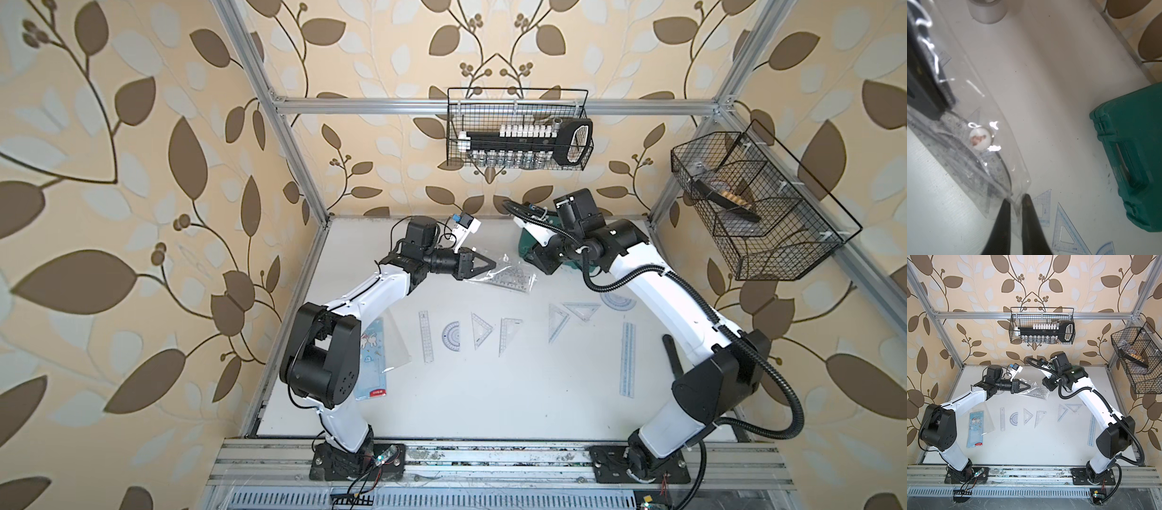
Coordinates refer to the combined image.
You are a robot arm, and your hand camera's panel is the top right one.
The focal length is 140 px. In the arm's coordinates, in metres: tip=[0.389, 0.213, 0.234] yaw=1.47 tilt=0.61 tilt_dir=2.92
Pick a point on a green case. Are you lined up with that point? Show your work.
Green case: at (1160, 154)
Where the gripper would land if it went straight down: (1005, 164)
Error right in the picture ≈ 0.295 m
Error up in the picture ≈ 0.026 m
Picture right, in the arm's axes = (cos(yaw), sin(yaw)) = (cos(1.47), sin(1.47)) = (0.101, 0.995)
Picture up, in the arm's axes = (-sin(yaw), cos(yaw)) = (-0.995, 0.101)
Move = error right · picture right + error up · picture up = 0.295 · (0.101, 0.995) + 0.026 · (-0.995, 0.101) = (0.004, 0.296) m
New position = tip + move = (0.389, 0.213) + (0.004, 0.296) = (0.393, 0.509) m
Distance to move = √(0.004² + 0.296²) = 0.296 m
Lined up (within 0.02 m)? 0.296 ≥ 0.02, so no
